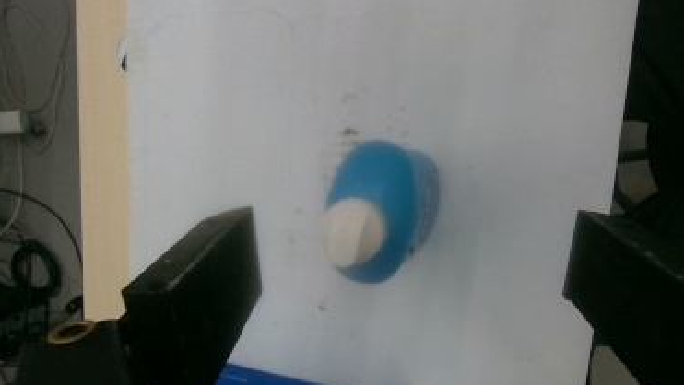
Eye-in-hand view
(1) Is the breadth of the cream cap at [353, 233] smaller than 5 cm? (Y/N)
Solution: Y.
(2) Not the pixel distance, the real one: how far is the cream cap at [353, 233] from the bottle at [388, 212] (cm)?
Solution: Around 2.9 cm.
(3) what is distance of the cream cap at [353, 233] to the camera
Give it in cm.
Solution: Around 19.3 cm.
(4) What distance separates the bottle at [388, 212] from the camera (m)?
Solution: Around 0.214 m.
